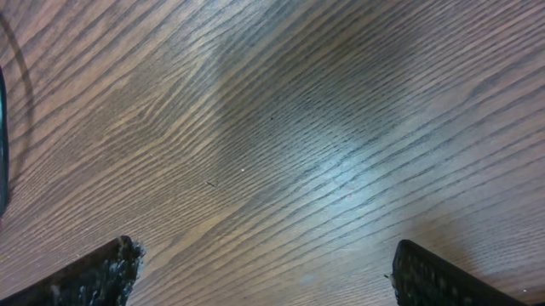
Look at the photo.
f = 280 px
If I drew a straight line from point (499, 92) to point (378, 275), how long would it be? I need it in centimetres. The distance from point (499, 92) to point (378, 275) is 16.1 cm.
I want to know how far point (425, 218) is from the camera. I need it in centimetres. From the lens, point (425, 218) is about 19.3 cm away.
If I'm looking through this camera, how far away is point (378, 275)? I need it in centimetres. Point (378, 275) sits 22.8 cm from the camera.
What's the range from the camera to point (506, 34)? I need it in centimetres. Measured from the camera, point (506, 34) is 13.3 cm away.
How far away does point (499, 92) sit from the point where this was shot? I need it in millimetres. The camera is separated from point (499, 92) by 146 mm.
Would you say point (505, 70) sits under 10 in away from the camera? Yes
